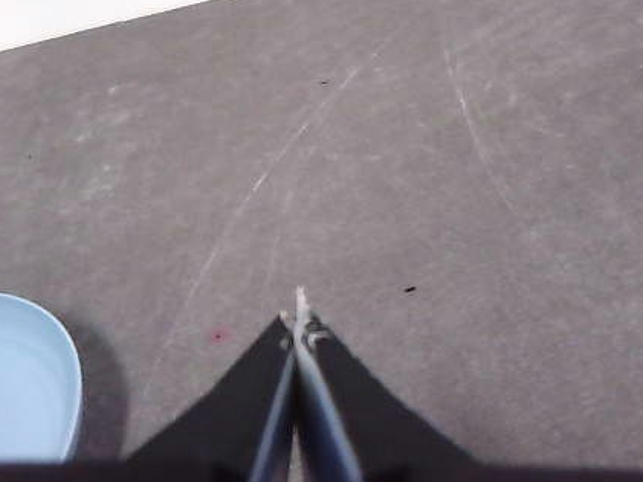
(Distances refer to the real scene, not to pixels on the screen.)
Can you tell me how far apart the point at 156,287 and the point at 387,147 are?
0.530 feet

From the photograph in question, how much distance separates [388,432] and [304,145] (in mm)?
357

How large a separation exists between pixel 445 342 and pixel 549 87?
0.735 ft

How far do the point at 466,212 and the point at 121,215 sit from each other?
20.1 centimetres

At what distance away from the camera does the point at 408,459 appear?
0.08m

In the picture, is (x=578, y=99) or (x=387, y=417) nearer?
(x=387, y=417)

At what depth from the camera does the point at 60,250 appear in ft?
1.28

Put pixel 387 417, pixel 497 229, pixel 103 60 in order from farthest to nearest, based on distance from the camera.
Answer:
pixel 103 60
pixel 497 229
pixel 387 417

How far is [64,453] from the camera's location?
24.2 centimetres

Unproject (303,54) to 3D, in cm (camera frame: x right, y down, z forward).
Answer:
(-1.5, -15.3, 55.5)

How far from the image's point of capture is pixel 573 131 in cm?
38.9

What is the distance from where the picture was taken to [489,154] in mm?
388

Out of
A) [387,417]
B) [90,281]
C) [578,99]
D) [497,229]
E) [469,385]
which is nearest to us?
[387,417]

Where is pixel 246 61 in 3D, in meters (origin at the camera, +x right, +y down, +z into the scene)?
(-0.062, -0.150, 0.564)

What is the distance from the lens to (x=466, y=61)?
48.7 cm

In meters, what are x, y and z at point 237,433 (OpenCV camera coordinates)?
(-0.010, 0.024, 0.086)

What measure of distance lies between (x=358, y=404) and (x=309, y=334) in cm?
2.6

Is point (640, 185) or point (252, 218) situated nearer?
point (640, 185)

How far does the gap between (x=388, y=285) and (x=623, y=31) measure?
0.29 metres

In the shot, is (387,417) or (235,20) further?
(235,20)

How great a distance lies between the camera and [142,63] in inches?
23.91

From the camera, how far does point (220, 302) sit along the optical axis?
1.081 ft

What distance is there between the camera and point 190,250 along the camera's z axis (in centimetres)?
36.6
